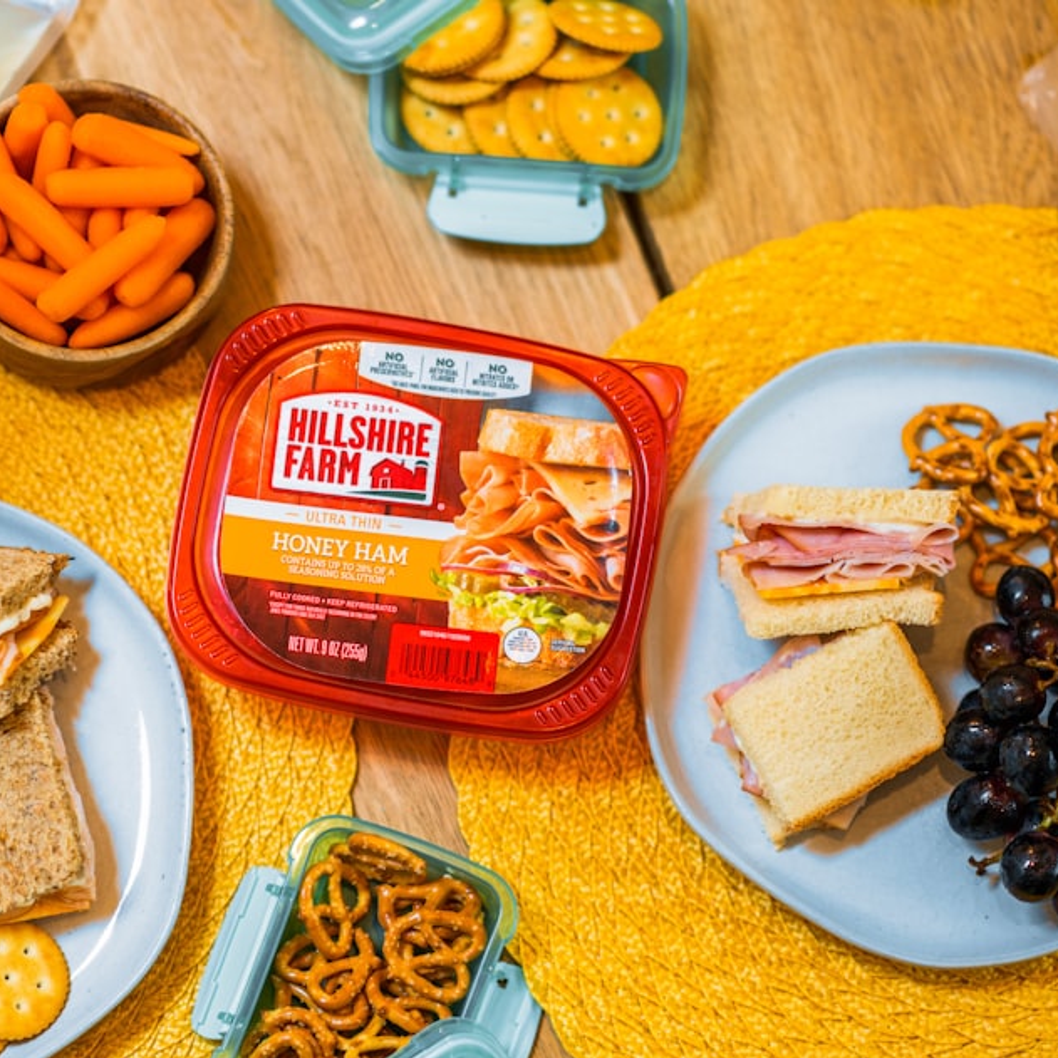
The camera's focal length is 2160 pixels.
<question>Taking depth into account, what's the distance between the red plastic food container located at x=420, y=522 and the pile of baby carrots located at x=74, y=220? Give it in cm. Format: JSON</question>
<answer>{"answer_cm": 17.4}</answer>
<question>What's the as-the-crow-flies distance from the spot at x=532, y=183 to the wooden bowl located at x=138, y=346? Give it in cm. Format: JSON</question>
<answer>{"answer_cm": 17.5}</answer>
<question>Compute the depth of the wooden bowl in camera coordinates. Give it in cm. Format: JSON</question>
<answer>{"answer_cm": 81.2}</answer>
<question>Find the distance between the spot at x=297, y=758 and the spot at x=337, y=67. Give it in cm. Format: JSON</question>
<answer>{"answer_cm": 27.9}</answer>
